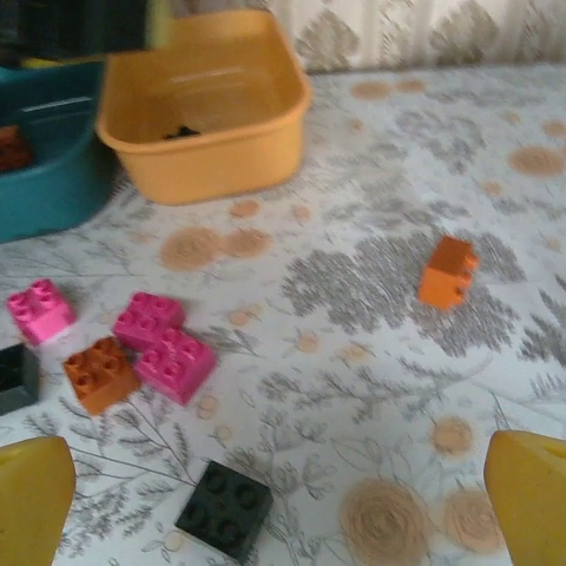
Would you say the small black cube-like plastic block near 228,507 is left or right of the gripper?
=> left
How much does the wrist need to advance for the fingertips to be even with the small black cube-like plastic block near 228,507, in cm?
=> 7.1
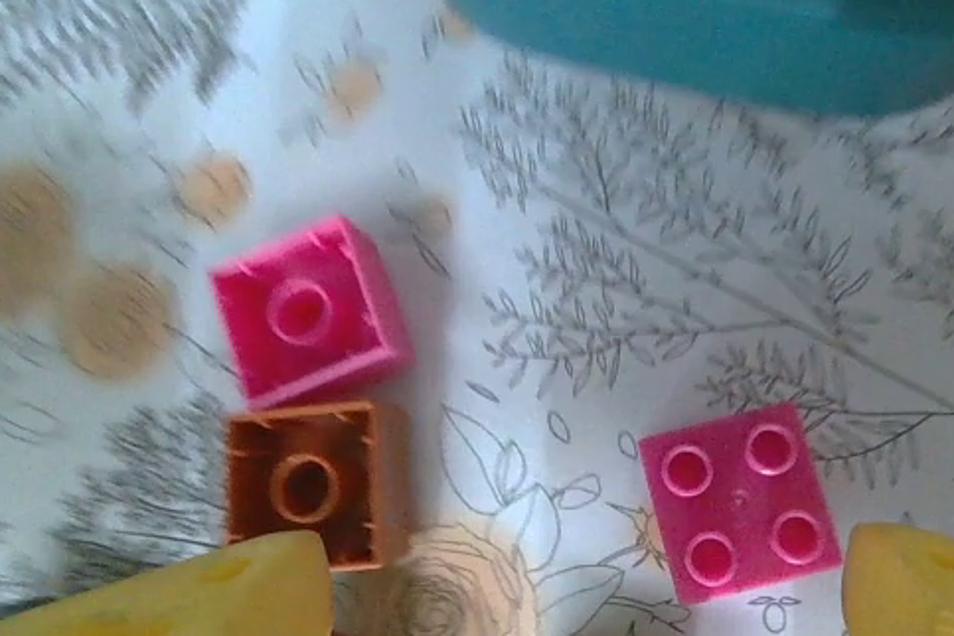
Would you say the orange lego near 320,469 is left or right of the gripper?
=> left
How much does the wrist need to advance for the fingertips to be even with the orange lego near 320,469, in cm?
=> 5.5
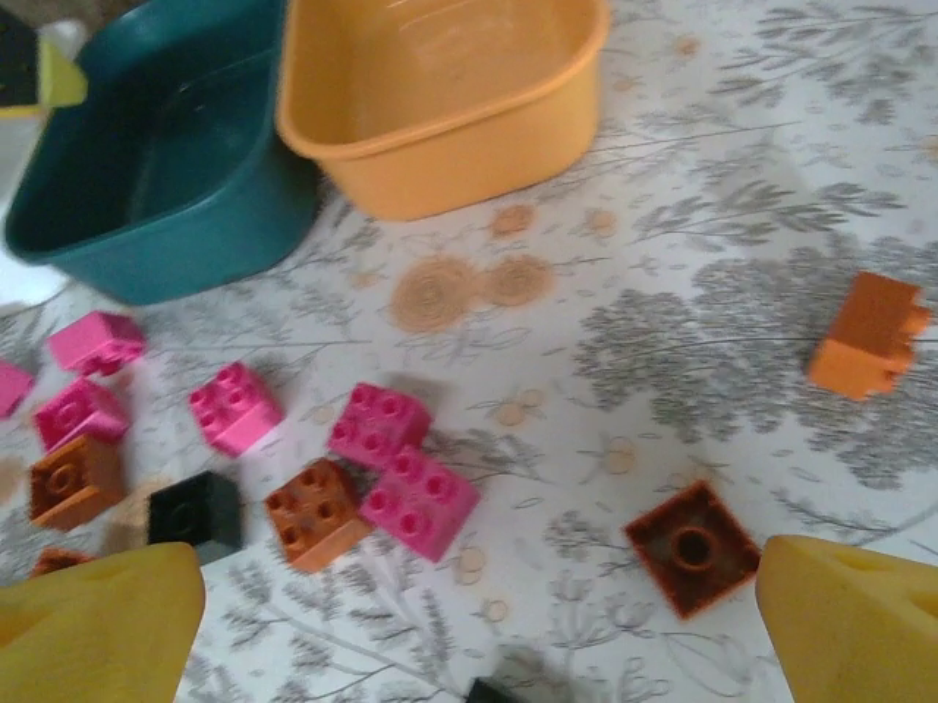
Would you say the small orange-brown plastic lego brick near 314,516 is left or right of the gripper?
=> left
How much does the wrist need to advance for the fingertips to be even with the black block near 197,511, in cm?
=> 11.6
